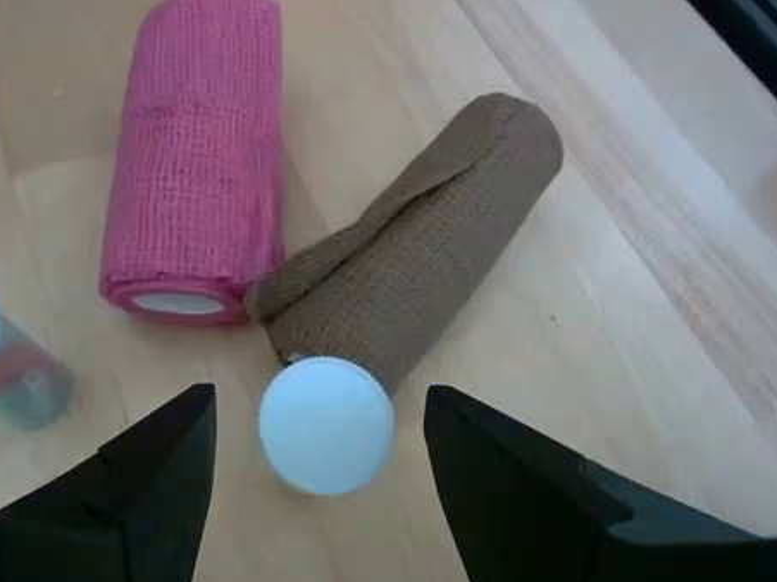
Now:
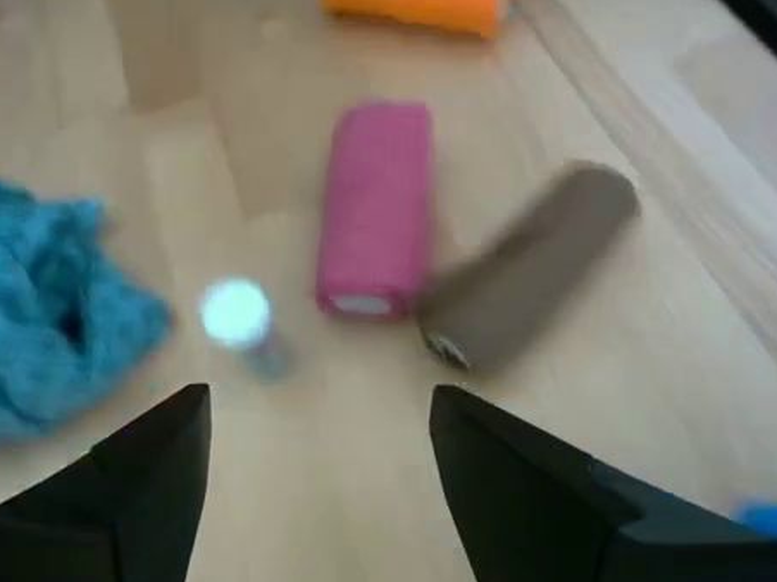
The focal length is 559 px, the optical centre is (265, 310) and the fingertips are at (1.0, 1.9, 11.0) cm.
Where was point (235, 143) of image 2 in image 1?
out of view
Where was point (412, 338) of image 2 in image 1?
[257, 348]
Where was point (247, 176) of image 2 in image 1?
[12, 112]
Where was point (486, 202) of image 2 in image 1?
[357, 153]
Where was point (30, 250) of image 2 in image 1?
out of view
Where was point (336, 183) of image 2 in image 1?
[137, 115]
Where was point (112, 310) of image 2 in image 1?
out of view
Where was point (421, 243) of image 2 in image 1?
[264, 210]
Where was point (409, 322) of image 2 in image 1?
[250, 326]
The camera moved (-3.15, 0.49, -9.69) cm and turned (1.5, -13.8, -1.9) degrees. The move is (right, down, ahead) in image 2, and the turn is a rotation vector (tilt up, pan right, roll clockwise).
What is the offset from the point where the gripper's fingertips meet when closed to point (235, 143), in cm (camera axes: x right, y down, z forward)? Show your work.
Match in image 1: out of view, so can't triangulate
Depth ≈ 34.7 cm
Right of the camera = (x − centre x) × depth ÷ focal length = (235 − 265) × 34.7 ÷ 559 = -1.9 cm
Down from the camera = (y − centre y) × depth ÷ focal length = (143 − 310) × 34.7 ÷ 559 = -10.4 cm
Offset = (right, down, depth) − fingertips = (-1.9, -10.4, 34.7) − (1.0, 1.9, 11.0) = (-2.9, -12.3, 23.7) cm
Between the fingers? no
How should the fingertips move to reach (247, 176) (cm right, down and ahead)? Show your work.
Match in image 1: (12, 112)
Lens distortion: small
With the camera's turn undone = (12, 112) rotated by (-1.5, 13.8, 1.9) degrees = (168, 136)
Parallax in x = 168 − 247 = -79 px
Pixels from centre = 168 − 265 = -97 px
Depth = (focal length × move right − pixels from centre × move ahead) ÷ parallax = (559 × (-3.15) − (-97) × (-9.69)) ÷ (-79) = (-1760.85 − 939.93) ÷ (-79) = -2700.78 ÷ (-79) = 34.2 cm
Right of the camera = (x − centre x) × depth ÷ focal length = (247 − 265) × 34.2 ÷ 559 = -1.1 cm
Down from the camera = (y − centre y) × depth ÷ focal length = (176 − 310) × 34.2 ÷ 559 = -8.2 cm
Offset = (right, down, depth) − fingertips = (-1.1, -8.2, 34.2) − (1.0, 1.9, 11.0) = (-2.1, -10.1, 23.2) cm
Between the fingers? no
